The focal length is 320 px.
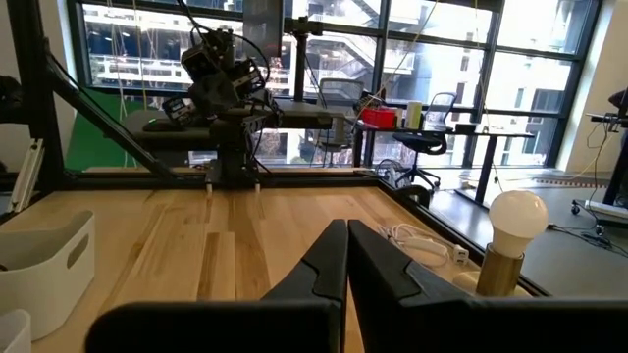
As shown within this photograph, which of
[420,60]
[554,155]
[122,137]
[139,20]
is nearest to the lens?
[122,137]

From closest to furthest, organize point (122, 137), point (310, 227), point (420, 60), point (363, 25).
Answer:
1. point (310, 227)
2. point (122, 137)
3. point (363, 25)
4. point (420, 60)

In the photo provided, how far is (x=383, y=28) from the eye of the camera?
12.707 ft

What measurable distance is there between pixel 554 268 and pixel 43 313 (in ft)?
9.03

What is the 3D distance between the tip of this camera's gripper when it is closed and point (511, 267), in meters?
0.34

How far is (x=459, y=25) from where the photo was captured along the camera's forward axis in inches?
162.57

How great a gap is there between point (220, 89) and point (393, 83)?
3.90 meters

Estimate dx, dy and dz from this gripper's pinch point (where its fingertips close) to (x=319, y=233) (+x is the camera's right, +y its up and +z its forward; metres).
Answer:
(-0.011, -0.082, 0.454)

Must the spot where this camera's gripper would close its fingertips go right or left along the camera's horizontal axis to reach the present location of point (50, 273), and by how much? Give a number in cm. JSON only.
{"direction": "left", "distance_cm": 25.7}

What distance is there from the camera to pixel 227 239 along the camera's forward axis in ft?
1.69

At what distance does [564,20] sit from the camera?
4.45 metres

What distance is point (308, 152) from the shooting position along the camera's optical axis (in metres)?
3.48

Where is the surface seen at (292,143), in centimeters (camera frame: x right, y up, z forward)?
(-29.1, 36.1, 343.5)

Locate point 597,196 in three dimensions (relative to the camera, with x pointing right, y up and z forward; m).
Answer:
(3.141, -0.221, 3.573)

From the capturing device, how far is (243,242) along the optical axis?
1.684 feet

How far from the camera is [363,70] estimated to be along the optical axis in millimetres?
3939

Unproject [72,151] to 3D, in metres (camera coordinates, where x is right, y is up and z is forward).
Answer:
(-2.318, 0.240, 2.945)

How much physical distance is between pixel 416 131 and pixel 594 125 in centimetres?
377.9

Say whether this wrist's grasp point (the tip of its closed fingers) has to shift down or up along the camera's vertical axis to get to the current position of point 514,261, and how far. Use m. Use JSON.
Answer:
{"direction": "down", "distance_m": 0.078}

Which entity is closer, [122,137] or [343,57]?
[122,137]

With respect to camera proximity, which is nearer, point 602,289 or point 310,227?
point 310,227

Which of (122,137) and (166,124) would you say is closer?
(122,137)

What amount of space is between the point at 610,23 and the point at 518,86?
137.0cm

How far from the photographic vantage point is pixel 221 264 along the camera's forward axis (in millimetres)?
448

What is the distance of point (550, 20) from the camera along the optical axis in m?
4.40

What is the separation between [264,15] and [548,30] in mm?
4971

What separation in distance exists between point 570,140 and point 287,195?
5.58 meters
